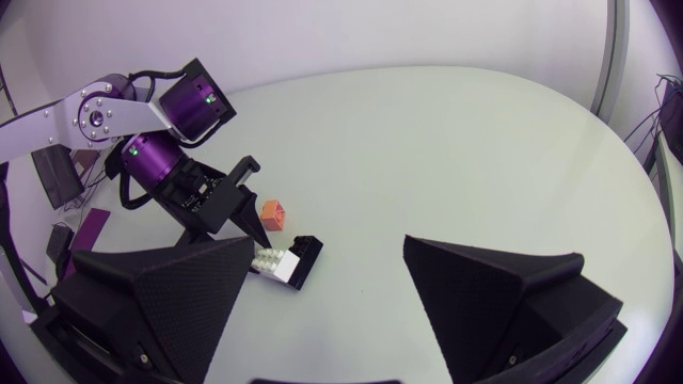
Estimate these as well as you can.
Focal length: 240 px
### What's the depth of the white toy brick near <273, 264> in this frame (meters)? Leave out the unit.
0.240

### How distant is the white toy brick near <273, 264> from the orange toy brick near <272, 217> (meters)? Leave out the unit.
0.081

